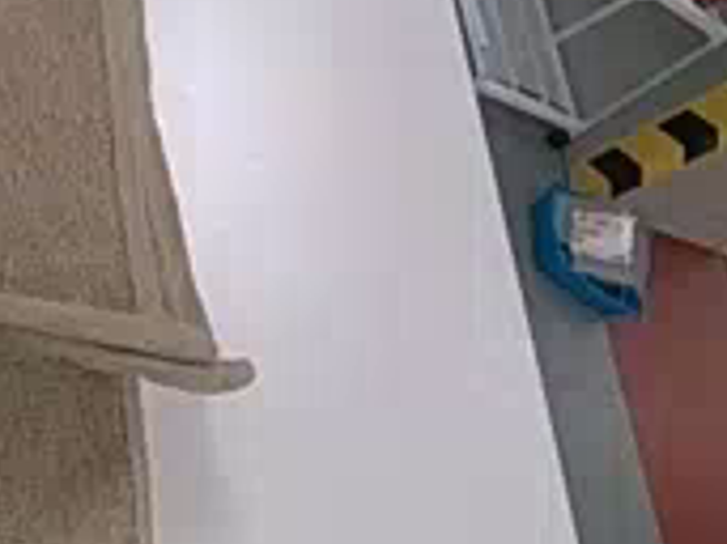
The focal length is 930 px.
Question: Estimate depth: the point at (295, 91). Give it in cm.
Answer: ~37.7 cm

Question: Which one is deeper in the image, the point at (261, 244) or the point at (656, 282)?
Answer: The point at (656, 282)

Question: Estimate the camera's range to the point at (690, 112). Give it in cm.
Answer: ~211.8 cm

